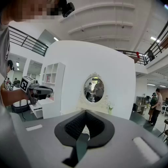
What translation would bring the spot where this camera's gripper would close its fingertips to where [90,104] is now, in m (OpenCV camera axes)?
(0.157, 0.394, 0.938)

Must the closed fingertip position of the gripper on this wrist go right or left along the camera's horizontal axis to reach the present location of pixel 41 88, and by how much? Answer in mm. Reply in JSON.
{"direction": "left", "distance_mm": 214}

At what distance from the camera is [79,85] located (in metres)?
1.209

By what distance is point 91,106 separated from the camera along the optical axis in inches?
40.66

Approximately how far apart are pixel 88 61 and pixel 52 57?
5.841 feet

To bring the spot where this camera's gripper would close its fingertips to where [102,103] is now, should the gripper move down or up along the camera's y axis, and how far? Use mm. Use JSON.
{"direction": "down", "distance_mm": 345}

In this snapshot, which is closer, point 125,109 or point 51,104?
point 125,109

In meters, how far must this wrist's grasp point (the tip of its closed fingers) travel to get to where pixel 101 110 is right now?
1.041

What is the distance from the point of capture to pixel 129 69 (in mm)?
824

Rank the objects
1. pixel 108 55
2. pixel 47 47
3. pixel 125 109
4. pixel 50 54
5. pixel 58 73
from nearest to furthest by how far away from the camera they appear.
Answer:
1. pixel 125 109
2. pixel 108 55
3. pixel 58 73
4. pixel 50 54
5. pixel 47 47

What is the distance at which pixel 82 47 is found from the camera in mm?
1320

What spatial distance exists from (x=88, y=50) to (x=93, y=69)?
615mm

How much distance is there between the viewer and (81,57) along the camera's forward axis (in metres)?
1.282

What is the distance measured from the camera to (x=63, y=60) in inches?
61.04

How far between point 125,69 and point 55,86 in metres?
1.763

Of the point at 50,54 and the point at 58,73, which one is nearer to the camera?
the point at 58,73

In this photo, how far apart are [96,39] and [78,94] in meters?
5.625

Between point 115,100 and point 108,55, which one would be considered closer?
point 115,100

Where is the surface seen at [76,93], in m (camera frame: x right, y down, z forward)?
(-0.187, 0.244, 1.225)

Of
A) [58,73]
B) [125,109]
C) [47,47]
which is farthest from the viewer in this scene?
[47,47]

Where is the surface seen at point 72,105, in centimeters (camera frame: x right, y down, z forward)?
(-31.6, 56.8, 125.5)

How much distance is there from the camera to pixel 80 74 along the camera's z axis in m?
1.233

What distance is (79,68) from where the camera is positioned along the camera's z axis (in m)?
1.262

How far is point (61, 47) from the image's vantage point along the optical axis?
1.721 m

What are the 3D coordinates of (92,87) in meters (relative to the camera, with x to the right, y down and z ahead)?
(0.197, 0.071, 1.108)

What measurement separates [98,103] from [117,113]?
1.549 ft

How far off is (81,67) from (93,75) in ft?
1.303
